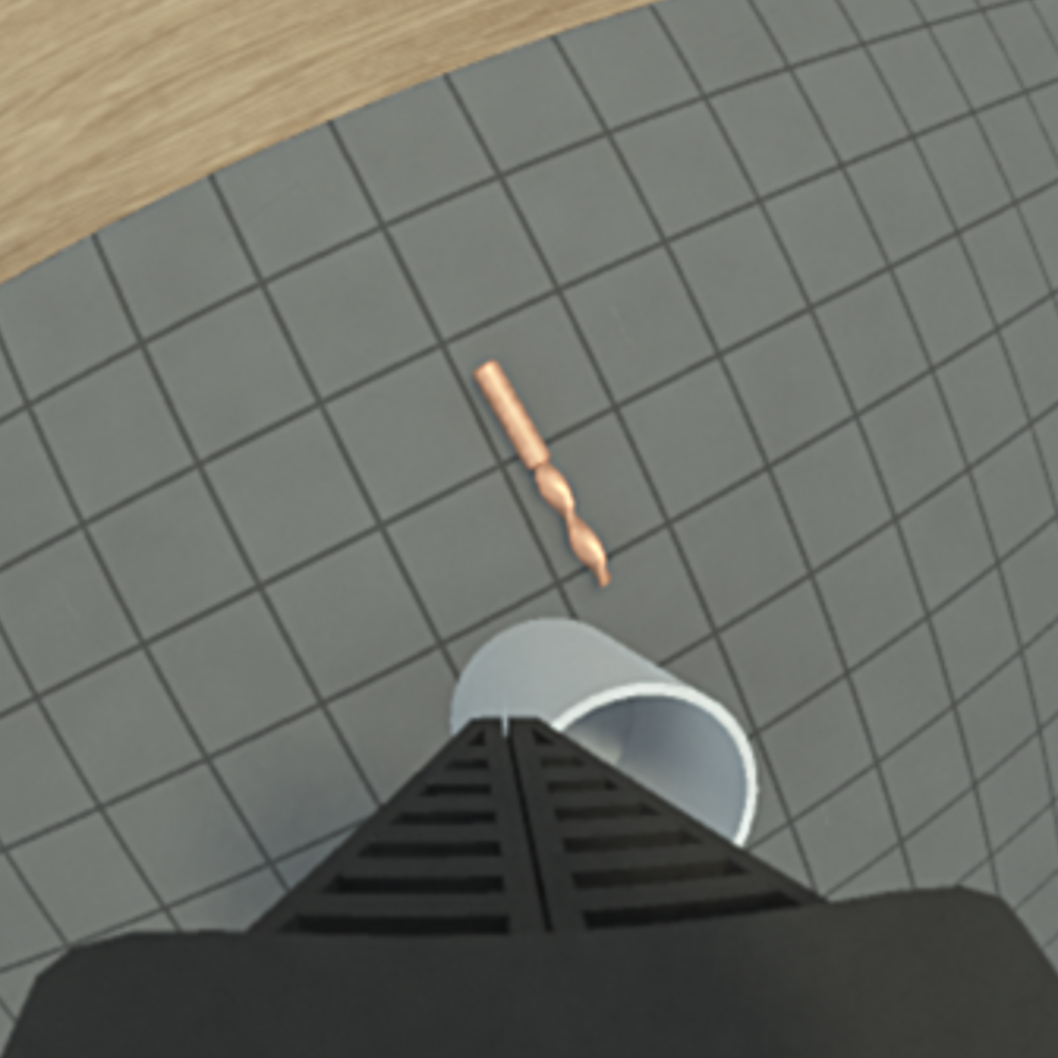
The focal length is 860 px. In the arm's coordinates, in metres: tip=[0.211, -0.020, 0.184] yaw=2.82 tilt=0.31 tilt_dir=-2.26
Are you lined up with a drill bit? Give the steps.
Drill bit: at (540, 461)
Where the gripper would land: (399, 579)
Gap right in the picture ~ 0.050 m
Gap up in the picture ~ 0.042 m
Picture right, in the arm's axes = (cos(yaw), sin(yaw)) = (cos(2.82), sin(2.82)) = (-0.949, 0.316)
Picture up, in the arm's axes = (-sin(yaw), cos(yaw)) = (-0.316, -0.949)
Move = gap right * picture right + gap up * picture up = 0.050 * (-0.949, 0.316) + 0.042 * (-0.316, -0.949) = (-0.061, -0.024) m
Goal = tip + move = (0.211, -0.020) + (-0.061, -0.024) = (0.150, -0.044) m
Length of the move = sqrt((-0.061)**2 + (-0.024)**2) = 0.066 m
Lined up (within 0.02 m)? 0.066 >= 0.02, so no
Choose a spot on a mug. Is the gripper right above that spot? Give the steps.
Mug: at (621, 732)
Where the gripper would land: (399, 579)
Gap right in the picture ~ 0.085 m
Gap up in the picture ~ -0.063 m
Picture right, in the arm's axes = (cos(yaw), sin(yaw)) = (cos(2.82), sin(2.82)) = (-0.949, 0.316)
Picture up, in the arm's axes = (-sin(yaw), cos(yaw)) = (-0.316, -0.949)
Move = gap right * picture right + gap up * picture up = 0.085 * (-0.949, 0.316) + (-0.063) * (-0.316, -0.949) = (-0.061, 0.087) m
Goal = tip + move = (0.211, -0.020) + (-0.061, 0.087) = (0.150, 0.067) m
Length of the move = sqrt((-0.061)**2 + 0.087**2) = 0.106 m
Lined up (within 0.02 m)? 0.106 >= 0.02, so no
